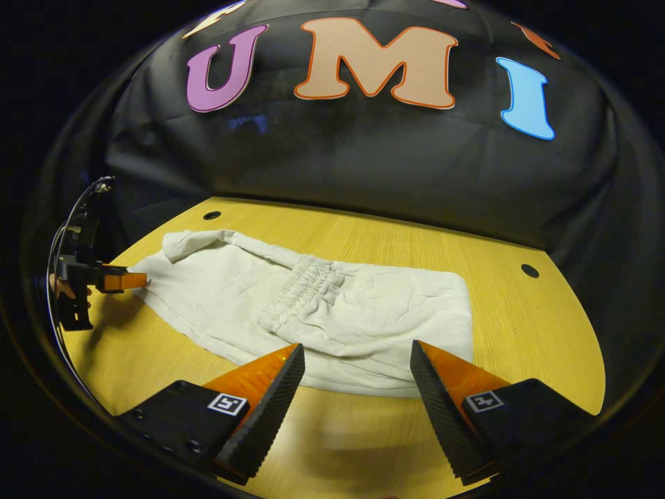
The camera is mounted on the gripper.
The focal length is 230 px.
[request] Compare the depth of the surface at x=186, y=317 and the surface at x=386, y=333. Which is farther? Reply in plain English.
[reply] My answer is the surface at x=186, y=317.
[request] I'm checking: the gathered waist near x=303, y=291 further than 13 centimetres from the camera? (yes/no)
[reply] Yes.
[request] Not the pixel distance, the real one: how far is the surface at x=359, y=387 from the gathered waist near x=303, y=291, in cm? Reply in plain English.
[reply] It's about 15.2 centimetres.
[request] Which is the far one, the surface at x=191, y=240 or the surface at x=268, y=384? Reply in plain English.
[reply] I'd go with the surface at x=191, y=240.
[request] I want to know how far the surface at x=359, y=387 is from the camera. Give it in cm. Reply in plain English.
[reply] About 19.8 centimetres from the camera.
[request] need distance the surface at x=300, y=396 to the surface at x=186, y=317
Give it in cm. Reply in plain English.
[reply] They're about 21.9 centimetres apart.
